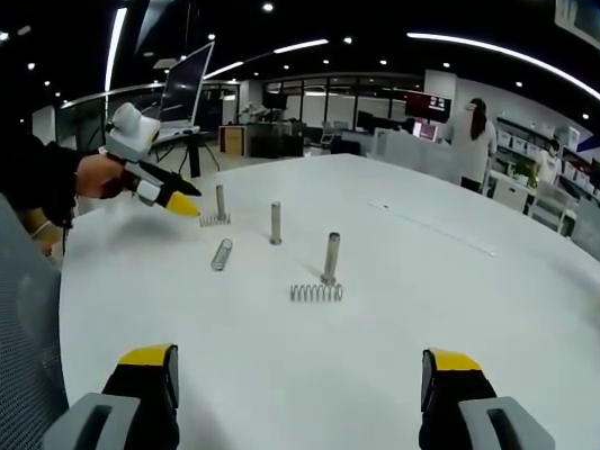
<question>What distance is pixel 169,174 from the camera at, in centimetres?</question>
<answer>approximately 33.1 centimetres</answer>
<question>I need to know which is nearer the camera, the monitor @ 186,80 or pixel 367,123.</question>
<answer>the monitor @ 186,80</answer>
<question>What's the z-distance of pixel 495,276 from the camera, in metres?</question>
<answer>approximately 0.277 metres</answer>
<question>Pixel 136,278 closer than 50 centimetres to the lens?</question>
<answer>yes</answer>
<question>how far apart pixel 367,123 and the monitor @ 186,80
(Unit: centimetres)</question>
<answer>approximately 497.5 centimetres</answer>
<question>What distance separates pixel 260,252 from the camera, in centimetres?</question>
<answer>approximately 30.6 centimetres</answer>
